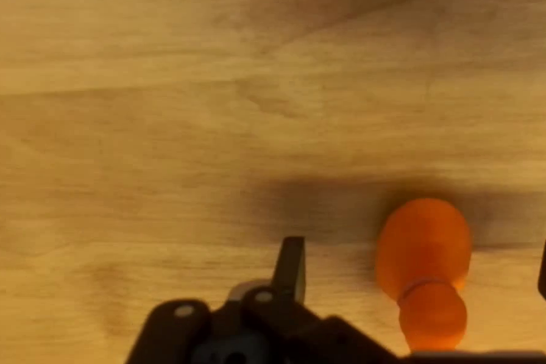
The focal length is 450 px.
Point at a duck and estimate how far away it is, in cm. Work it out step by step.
Pixel: (425, 245)
Edge pixels: (375, 274), (467, 274)
Apparent size = 467 - 375 = 92 px
Actual size ~ 3.3 cm
Distance = focal length * actual size / apparent size = 450 * 3.3 / 92 = 16.1 cm
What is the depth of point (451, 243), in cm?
15.6
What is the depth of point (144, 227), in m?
0.182
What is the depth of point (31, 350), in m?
0.220
